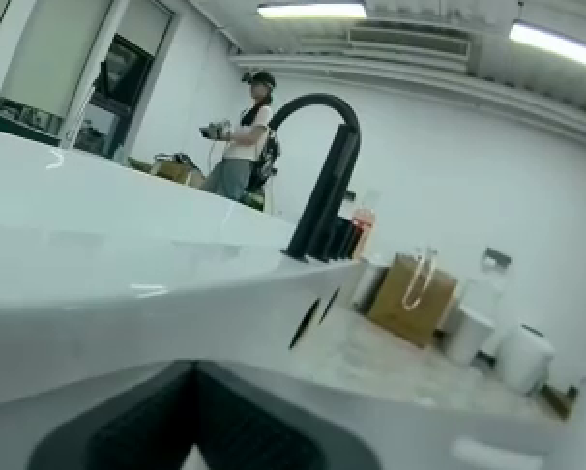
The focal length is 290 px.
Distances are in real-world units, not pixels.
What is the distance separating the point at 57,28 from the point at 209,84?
7.021 feet

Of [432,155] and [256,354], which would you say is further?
[432,155]

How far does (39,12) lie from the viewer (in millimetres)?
1541

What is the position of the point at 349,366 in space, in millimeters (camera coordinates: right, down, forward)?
(312, 668, 1514)

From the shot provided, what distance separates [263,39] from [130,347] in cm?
449.2

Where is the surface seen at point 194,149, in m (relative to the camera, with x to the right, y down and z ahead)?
(-1.332, -1.212, 3.816)

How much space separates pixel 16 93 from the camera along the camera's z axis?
1.671 m

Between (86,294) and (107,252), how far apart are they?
54 millimetres

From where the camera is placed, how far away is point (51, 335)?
0.253ft

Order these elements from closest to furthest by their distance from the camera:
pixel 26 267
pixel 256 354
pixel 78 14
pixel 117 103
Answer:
pixel 26 267
pixel 256 354
pixel 78 14
pixel 117 103

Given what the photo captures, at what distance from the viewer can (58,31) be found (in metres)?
1.784

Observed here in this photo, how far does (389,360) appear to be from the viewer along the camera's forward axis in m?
1.839

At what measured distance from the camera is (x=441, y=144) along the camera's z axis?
10.684 feet

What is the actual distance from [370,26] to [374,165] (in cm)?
150.1

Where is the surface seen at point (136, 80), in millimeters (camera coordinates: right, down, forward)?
(-1736, -1874, 2806)

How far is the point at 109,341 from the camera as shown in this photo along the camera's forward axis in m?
0.105

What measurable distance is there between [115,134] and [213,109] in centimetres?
152.7

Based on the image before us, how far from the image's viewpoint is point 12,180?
1.405 ft

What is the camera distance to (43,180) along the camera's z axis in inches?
20.05

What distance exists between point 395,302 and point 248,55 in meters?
3.667

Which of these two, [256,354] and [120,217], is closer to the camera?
[256,354]

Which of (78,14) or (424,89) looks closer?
(78,14)

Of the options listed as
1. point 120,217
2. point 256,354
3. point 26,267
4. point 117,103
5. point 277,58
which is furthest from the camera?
point 277,58
